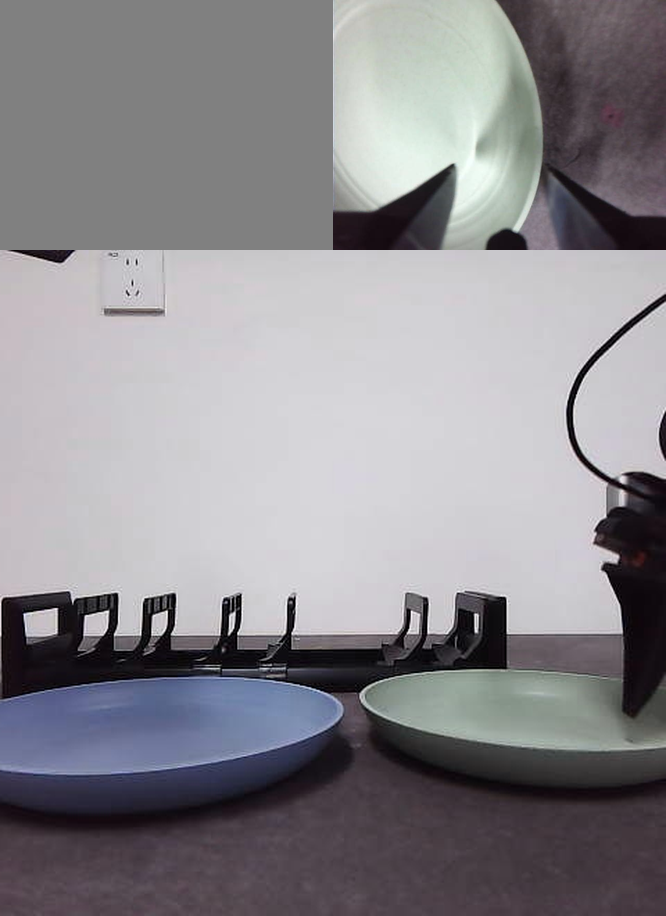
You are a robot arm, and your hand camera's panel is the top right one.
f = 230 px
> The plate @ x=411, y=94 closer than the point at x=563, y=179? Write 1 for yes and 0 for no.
0
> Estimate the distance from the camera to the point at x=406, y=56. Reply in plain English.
Looks like 6.0 inches.
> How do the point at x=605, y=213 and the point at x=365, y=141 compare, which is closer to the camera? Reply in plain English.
Looks like the point at x=605, y=213.
